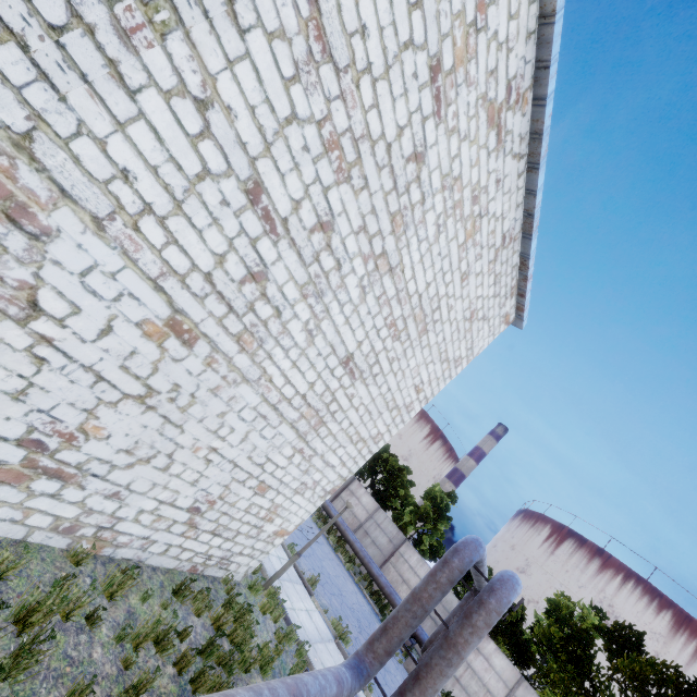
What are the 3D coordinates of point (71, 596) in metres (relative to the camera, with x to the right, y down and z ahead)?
(-3.58, 3.20, 4.50)

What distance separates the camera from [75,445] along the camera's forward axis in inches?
182

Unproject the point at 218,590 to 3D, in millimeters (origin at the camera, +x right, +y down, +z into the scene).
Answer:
(-2958, 5508, 7922)

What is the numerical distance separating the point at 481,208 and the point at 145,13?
6.30 m

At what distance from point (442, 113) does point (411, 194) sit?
1244 mm

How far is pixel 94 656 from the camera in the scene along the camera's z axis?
4520mm

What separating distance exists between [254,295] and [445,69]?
4398mm

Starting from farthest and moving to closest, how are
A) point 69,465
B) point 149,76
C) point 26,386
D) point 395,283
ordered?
1. point 395,283
2. point 69,465
3. point 26,386
4. point 149,76

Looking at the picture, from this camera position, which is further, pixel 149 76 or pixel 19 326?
pixel 19 326

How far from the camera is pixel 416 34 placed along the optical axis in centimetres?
463

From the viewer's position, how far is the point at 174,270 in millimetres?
4273

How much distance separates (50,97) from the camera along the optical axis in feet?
9.77

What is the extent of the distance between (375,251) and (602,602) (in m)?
87.9

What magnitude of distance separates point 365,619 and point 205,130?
64.7 ft

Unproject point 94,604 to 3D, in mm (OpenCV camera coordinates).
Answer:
(-3680, 3711, 5043)

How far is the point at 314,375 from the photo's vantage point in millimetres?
6773

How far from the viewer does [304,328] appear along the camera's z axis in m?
6.02

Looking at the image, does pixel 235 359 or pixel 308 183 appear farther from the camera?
pixel 235 359

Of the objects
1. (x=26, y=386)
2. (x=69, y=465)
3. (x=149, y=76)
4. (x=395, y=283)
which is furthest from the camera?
(x=395, y=283)

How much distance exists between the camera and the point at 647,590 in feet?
204

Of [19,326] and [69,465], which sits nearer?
[19,326]

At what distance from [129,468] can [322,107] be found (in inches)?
228

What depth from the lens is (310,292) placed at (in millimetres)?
5715
